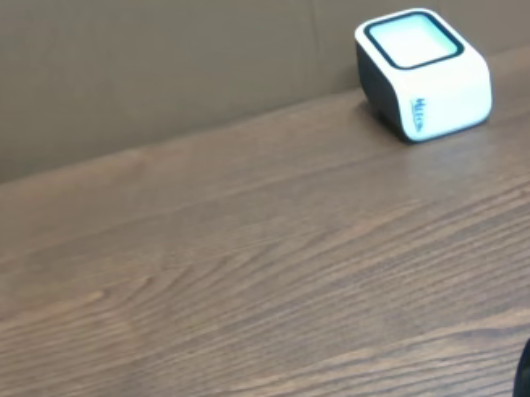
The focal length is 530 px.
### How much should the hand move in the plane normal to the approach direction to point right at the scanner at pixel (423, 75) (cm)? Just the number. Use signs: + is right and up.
(17.4, -5.0)

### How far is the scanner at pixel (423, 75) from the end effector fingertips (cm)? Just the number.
43.2

